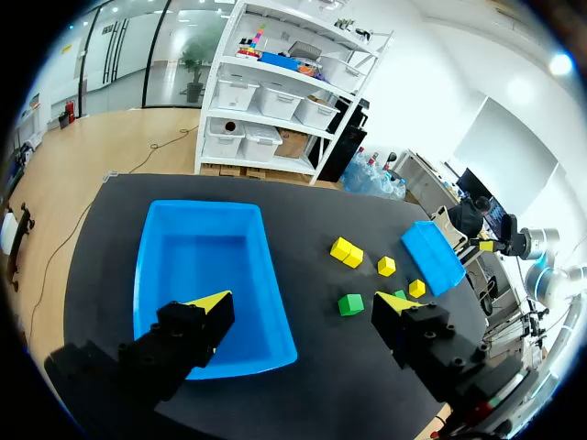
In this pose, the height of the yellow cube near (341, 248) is one inch.
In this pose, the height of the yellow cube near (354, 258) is one inch.
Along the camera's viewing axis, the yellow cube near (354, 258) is fifteen inches out.
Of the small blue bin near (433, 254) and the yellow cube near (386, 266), the yellow cube is less tall.
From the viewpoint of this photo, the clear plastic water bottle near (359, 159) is seventy-eight inches away.
